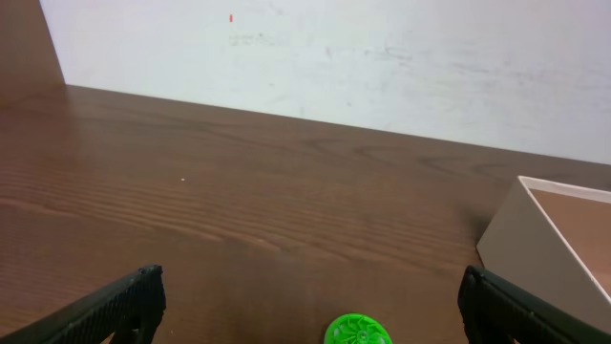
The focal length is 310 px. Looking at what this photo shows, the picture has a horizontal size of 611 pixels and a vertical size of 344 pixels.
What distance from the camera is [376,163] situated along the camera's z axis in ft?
1.652

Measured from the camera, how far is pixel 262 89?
23.15 inches

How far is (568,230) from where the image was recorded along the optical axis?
12.78 inches

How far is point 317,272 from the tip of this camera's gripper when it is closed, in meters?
0.221

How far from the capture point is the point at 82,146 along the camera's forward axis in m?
0.440

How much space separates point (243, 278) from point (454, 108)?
487mm

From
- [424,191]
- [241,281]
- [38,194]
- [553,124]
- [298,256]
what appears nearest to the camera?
[241,281]

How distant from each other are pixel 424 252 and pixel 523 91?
39.5cm

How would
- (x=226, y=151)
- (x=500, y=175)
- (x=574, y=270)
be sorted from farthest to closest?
(x=500, y=175), (x=226, y=151), (x=574, y=270)

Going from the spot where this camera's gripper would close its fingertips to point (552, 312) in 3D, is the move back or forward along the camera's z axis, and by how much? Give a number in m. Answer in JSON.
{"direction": "back", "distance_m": 0.031}

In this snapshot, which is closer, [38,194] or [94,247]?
[94,247]

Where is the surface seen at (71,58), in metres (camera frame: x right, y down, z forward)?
(-0.459, -0.220, 0.592)

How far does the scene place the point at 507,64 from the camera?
0.522 metres

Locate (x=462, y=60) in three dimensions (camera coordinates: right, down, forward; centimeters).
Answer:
(26.3, -19.1, 52.6)

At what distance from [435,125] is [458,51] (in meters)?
0.137

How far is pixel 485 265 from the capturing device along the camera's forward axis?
33.4 cm

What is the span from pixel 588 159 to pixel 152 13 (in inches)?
33.88

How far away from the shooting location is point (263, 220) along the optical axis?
0.360 meters

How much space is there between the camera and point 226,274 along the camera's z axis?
0.291 meters

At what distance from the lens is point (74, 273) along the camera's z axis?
0.891 ft

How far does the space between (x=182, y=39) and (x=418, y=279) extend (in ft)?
1.772

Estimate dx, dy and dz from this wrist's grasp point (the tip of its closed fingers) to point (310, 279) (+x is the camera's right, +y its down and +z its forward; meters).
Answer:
(0.003, 0.069, 0.203)

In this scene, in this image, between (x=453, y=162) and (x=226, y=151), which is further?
(x=453, y=162)

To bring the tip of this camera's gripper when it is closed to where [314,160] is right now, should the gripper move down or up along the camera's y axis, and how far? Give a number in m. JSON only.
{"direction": "up", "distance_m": 0.054}

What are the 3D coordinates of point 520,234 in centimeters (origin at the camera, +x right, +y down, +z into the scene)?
(19.5, 5.7, 28.2)

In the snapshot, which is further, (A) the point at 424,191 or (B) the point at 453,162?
(B) the point at 453,162

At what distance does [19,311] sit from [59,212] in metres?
0.119
